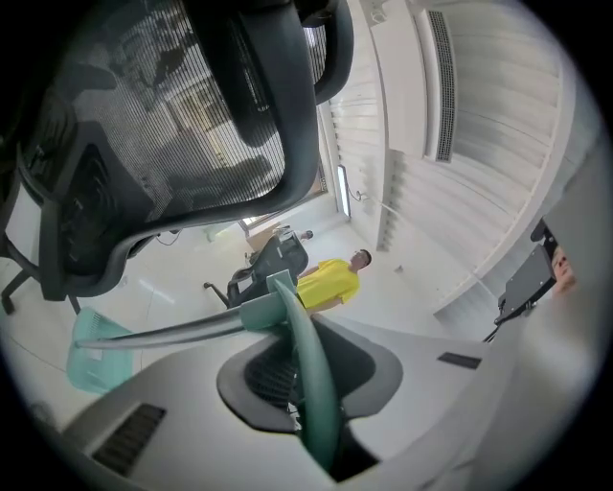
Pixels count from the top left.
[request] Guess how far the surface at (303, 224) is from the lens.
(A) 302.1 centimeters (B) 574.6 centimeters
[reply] B
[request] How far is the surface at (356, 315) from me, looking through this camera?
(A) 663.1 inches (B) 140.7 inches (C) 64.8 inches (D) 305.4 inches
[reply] B
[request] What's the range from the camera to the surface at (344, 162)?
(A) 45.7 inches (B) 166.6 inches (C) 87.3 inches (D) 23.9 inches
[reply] B
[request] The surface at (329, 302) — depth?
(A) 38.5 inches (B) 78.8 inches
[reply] B
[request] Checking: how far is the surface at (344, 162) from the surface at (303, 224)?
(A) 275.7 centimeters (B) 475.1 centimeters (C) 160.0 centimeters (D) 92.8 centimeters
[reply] A
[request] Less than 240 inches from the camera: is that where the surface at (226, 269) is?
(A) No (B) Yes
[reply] B
